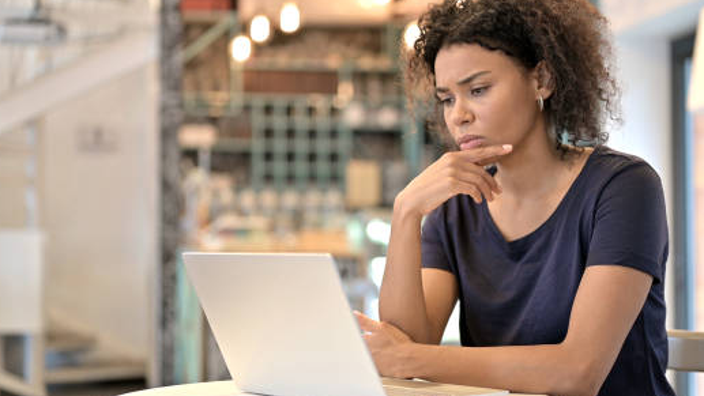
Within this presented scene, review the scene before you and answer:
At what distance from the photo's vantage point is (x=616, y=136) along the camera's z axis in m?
5.41

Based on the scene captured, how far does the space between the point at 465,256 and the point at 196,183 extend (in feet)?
16.1

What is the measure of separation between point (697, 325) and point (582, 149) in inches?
153

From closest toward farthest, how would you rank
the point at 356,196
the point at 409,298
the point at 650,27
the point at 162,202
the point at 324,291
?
1. the point at 324,291
2. the point at 409,298
3. the point at 650,27
4. the point at 162,202
5. the point at 356,196

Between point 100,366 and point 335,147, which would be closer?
point 100,366

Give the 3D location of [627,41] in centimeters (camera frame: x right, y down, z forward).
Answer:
(148, -84, 551)

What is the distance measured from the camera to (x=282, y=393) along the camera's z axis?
59.5 inches

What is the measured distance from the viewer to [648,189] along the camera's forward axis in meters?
1.67

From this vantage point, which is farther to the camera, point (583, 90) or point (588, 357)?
point (583, 90)

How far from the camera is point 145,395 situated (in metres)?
1.54

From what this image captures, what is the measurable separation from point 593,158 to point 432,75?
0.38 metres

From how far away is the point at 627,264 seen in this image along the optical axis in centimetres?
158

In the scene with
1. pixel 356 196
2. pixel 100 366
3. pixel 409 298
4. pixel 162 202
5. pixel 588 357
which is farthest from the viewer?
pixel 356 196

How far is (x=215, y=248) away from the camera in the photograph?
6106mm

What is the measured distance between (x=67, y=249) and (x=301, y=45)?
11.2 feet

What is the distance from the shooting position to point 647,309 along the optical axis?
1.71 meters

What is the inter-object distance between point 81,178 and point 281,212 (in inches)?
90.2

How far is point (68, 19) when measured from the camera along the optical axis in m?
7.16

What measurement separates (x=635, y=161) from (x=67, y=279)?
7.50m

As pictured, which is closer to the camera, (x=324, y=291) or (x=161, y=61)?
(x=324, y=291)

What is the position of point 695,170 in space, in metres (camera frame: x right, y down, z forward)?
(1.82, -0.14, 5.41)

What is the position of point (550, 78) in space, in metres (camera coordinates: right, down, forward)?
(0.35, -0.21, 1.81)

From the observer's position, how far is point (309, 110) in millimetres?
10542
